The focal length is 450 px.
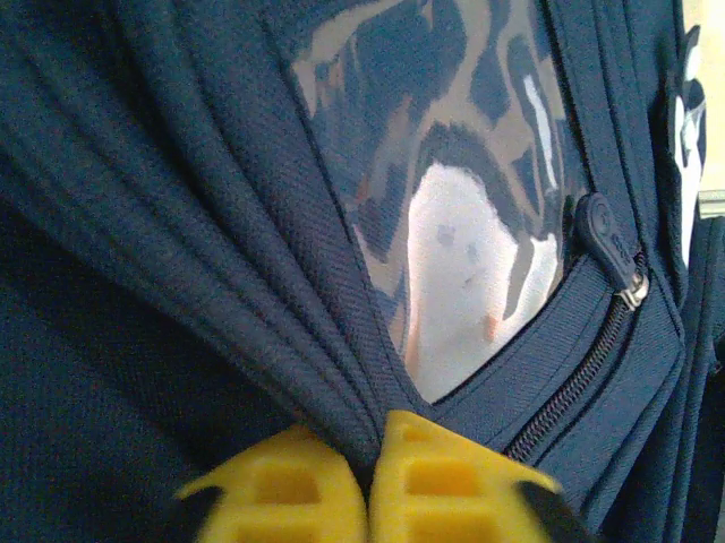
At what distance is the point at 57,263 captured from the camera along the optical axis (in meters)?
0.074

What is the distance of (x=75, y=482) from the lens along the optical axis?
0.078 m

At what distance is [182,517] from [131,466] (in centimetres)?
3.2

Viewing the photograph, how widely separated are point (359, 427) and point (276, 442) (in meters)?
0.014

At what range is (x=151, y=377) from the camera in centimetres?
8.5

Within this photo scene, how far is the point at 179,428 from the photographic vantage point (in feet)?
0.291

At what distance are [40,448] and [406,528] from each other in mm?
63

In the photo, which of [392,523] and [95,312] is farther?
[95,312]

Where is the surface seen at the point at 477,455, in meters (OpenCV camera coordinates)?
(0.018, 0.030, 0.072)

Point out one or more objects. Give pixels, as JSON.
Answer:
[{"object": "clear pocket window", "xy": [453, 227]}]

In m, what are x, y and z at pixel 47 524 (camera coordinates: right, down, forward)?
(-0.054, 0.043, 0.076)

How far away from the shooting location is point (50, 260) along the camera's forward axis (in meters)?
0.074

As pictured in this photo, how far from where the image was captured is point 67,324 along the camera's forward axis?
7.9 centimetres

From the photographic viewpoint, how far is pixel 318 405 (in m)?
0.074

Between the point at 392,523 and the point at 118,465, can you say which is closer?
the point at 392,523

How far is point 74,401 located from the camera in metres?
0.078
